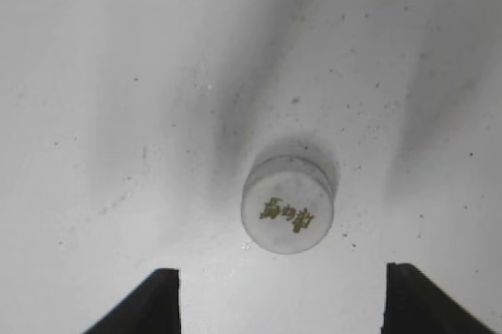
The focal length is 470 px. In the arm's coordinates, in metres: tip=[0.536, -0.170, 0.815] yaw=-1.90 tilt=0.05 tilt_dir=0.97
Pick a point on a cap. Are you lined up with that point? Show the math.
Cap: pixel (288, 210)
Spot straight below the gripper: (287, 237)
Gap right in the picture ≈ 0.000 m
Gap up in the picture ≈ 0.009 m
Picture right, in the arm's axes = (cos(yaw), sin(yaw)) = (cos(-1.90), sin(-1.90)) = (-0.323, -0.946)
Picture up, in the arm's axes = (-sin(yaw), cos(yaw)) = (0.946, -0.323)
Move = gap right × picture right + gap up × picture up = 0.000 × (-0.323, -0.946) + 0.009 × (0.946, -0.323) = (0.009, -0.003) m
Target = tip + move = (0.536, -0.170) + (0.009, -0.003) = (0.545, -0.173) m
Length of the move = √(0.009² + (-0.003)²) = 0.009 m
Lined up (within 0.02 m)? 0.009 < 0.02, so yes
